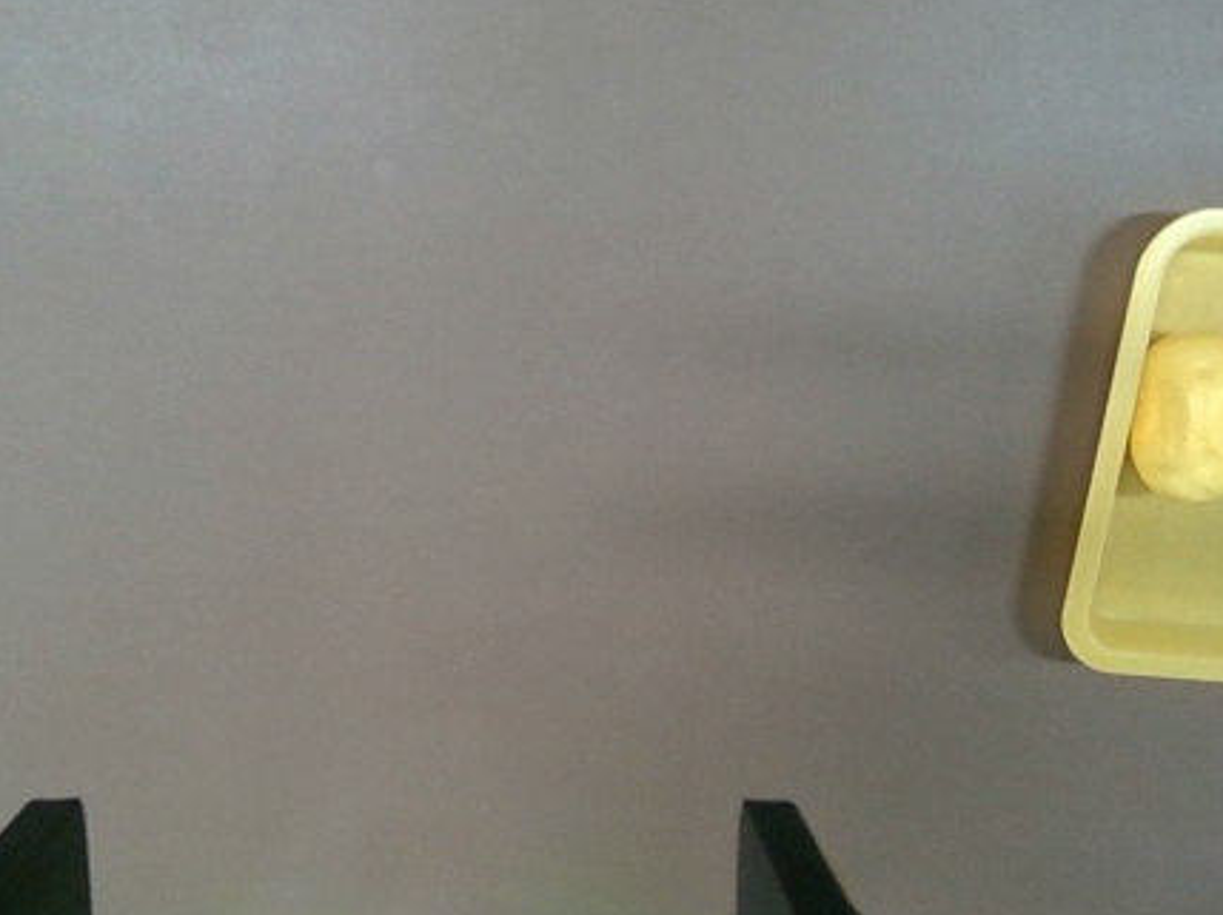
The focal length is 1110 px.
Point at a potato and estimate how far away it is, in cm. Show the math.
Pixel: (1201, 400)
Endpoints: (1183, 500), (1216, 335)
Apparent span = sqrt((1216 - 1183)**2 + (500 - 335)**2) = 168 px
True span ~ 8.9 cm
Distance from the camera = focal length * true span / apparent span = 1110 * 8.9 / 168 = 58.8 cm
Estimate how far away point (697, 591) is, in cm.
65.6
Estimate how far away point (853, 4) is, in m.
0.574
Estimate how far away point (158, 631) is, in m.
0.682
